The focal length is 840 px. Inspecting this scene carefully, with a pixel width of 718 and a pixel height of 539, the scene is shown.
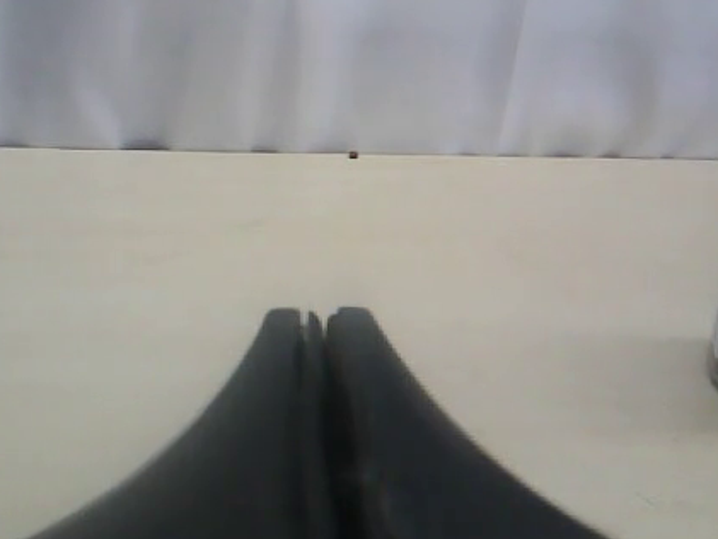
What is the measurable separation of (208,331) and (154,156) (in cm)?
24.0

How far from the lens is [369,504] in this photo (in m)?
0.07

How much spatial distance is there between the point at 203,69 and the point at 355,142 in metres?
0.14

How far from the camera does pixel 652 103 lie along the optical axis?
687 mm

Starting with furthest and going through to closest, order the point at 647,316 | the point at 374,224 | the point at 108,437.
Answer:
1. the point at 374,224
2. the point at 647,316
3. the point at 108,437

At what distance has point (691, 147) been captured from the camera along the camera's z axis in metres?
0.71

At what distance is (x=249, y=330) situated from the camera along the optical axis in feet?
1.56

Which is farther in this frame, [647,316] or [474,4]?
[474,4]

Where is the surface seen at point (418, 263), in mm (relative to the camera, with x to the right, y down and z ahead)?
(39, -4, 548)

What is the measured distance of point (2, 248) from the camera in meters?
0.53

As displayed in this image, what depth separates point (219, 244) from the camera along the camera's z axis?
1.810 feet

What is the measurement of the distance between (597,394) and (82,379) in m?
0.27

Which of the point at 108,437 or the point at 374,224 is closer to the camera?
the point at 108,437

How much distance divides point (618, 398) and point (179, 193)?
33.1 centimetres

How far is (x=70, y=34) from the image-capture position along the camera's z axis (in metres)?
0.61

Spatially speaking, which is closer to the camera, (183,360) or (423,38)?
(183,360)

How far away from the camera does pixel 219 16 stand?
61.3cm

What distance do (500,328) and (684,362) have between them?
10.0 centimetres

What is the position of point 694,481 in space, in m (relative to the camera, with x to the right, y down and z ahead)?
(0.153, 0.096, 0.404)

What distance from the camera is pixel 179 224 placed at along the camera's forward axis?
0.57m

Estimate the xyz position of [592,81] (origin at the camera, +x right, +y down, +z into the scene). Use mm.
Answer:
(188, -151, 671)

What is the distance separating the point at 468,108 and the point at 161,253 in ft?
0.92

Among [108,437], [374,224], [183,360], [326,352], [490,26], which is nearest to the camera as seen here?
[326,352]
